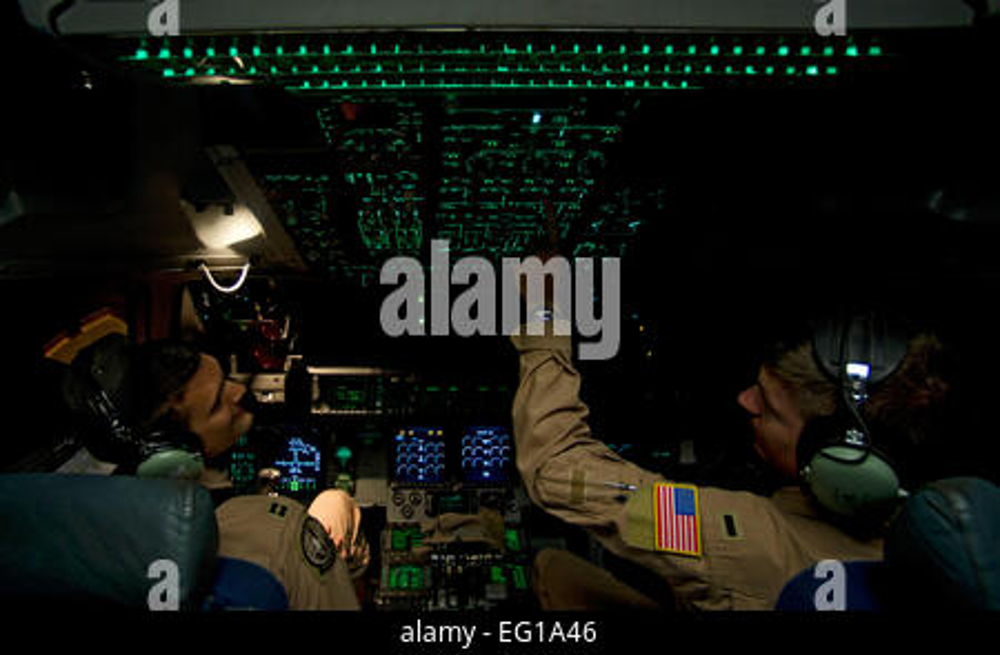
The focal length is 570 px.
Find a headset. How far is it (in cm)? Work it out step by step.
Pixel: (847, 429)
Opposite edges: (845, 518), (858, 314)
Size in the image = √((858 - 845)² + (518 - 314)²) = 204 px
Physical size ≈ 22.6 cm
Depth = focal length · physical size / size in the image = 570 · 22.6 / 204 = 63.1 cm
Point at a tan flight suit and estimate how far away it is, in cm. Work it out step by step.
Pixel: (627, 514)
Opposite edges: (516, 416), (881, 558)
Size in the image = √((881 - 516)² + (558 - 416)²) = 392 px
Physical size ≈ 45.7 cm
Depth = focal length · physical size / size in the image = 570 · 45.7 / 392 = 66.5 cm
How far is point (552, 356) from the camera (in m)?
0.739
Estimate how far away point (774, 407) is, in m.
0.705
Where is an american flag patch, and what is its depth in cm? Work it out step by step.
Pixel: (676, 518)
Opposite edges: (670, 482), (683, 553)
Size in the image = √((683 - 670)² + (553 - 482)²) = 72 px
Physical size ≈ 8.2 cm
Depth = focal length · physical size / size in the image = 570 · 8.2 / 72 = 64.9 cm
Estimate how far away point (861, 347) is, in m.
0.631
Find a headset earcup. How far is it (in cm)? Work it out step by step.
Pixel: (852, 482)
Opposite edges: (805, 467), (896, 496)
Size in the image = √((896 - 805)² + (496 - 467)²) = 96 px
Physical size ≈ 10.1 cm
Depth = focal length · physical size / size in the image = 570 · 10.1 / 96 = 60.0 cm
